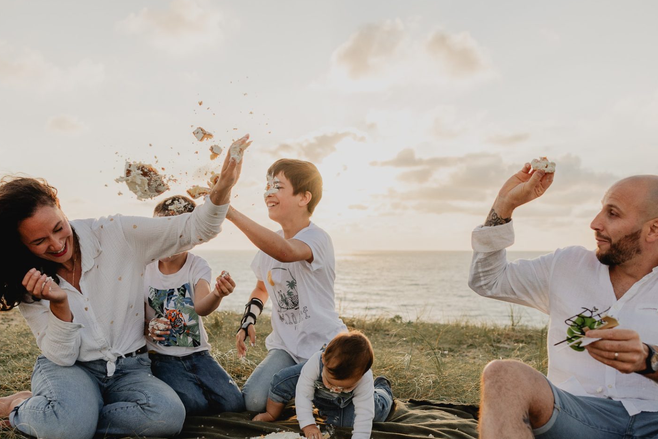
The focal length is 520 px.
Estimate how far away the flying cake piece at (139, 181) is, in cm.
343.0
